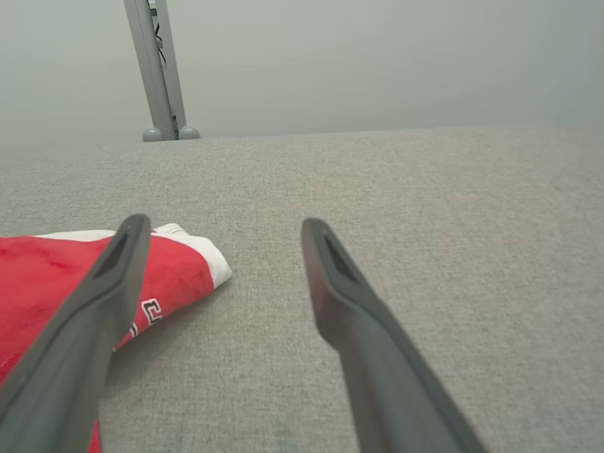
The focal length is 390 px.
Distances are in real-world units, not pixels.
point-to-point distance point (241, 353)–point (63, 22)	63 cm
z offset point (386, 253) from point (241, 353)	6 cm
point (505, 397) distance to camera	19 cm
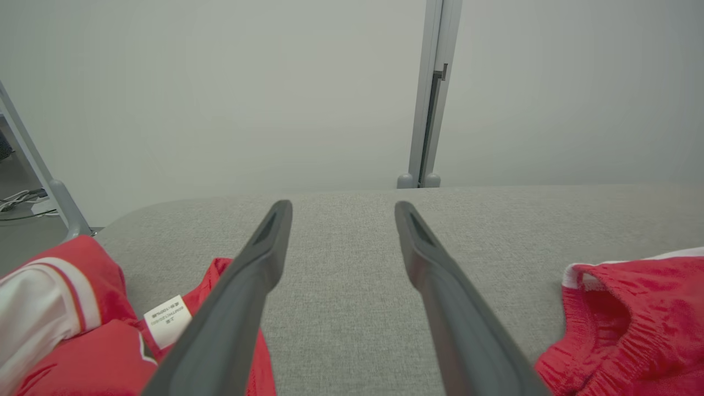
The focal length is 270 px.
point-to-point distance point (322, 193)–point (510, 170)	54 cm
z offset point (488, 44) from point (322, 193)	15 cm
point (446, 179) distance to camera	70 cm
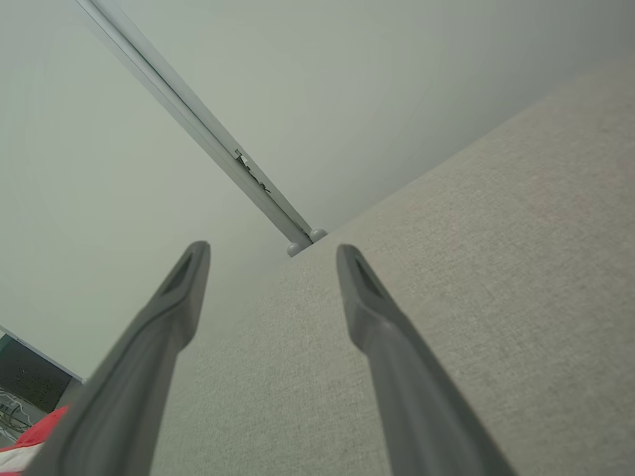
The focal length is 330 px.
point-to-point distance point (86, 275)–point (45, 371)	175 cm
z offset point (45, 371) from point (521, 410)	170 cm
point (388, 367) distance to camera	7 cm
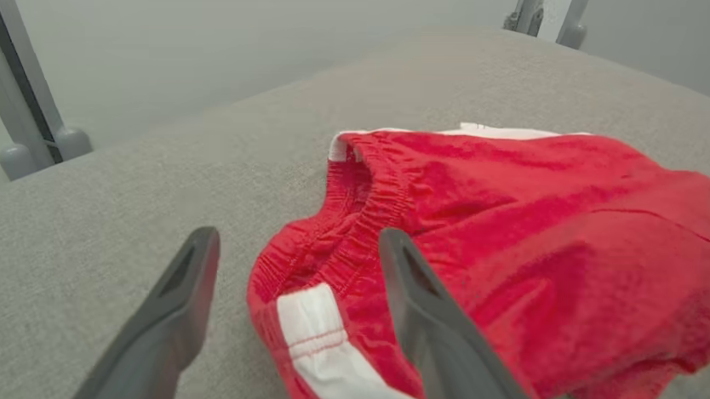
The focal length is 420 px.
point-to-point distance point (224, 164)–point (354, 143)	10 cm
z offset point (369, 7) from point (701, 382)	55 cm
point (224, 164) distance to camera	28 cm
